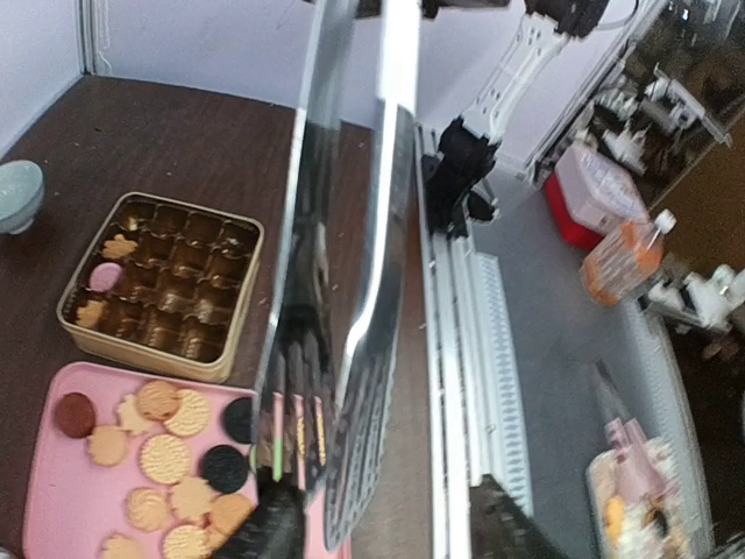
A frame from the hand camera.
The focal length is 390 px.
Before approaching the pink tray near (x=76, y=495), the arm must first move 28.3 cm to the left and 18.7 cm down.
Only counting the approach direction, the pink tray near (x=76, y=495) is forward of the fingertip plane by 8.5 cm.
